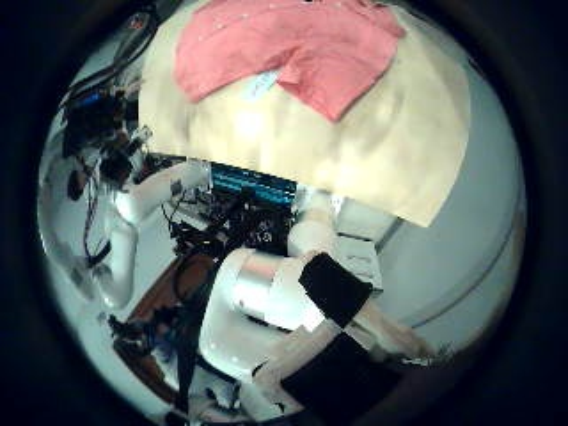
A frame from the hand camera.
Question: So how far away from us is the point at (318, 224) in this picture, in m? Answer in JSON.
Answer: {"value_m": 0.226}

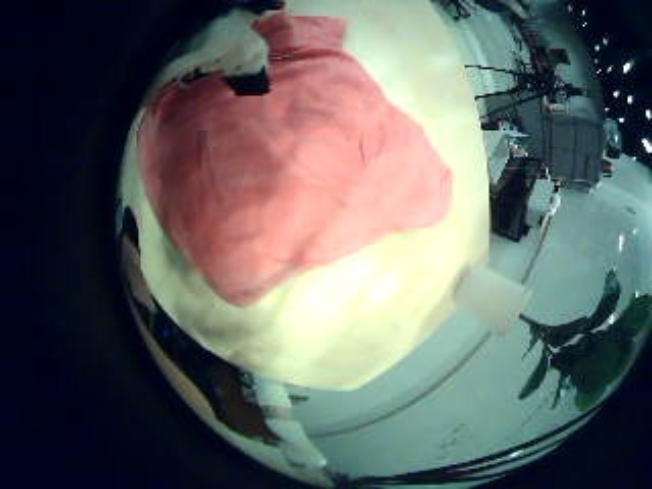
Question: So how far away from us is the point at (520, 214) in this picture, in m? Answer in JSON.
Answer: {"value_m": 0.948}

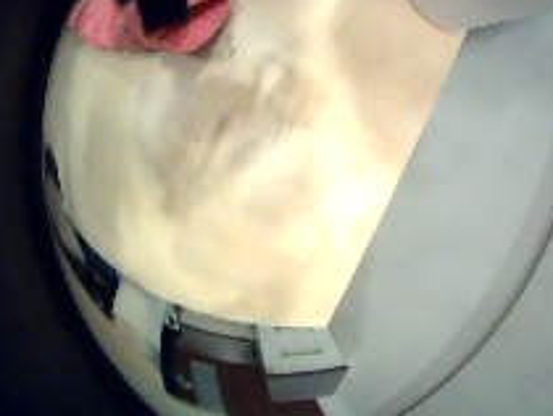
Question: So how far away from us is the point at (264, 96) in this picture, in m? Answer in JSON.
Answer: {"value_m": 0.197}

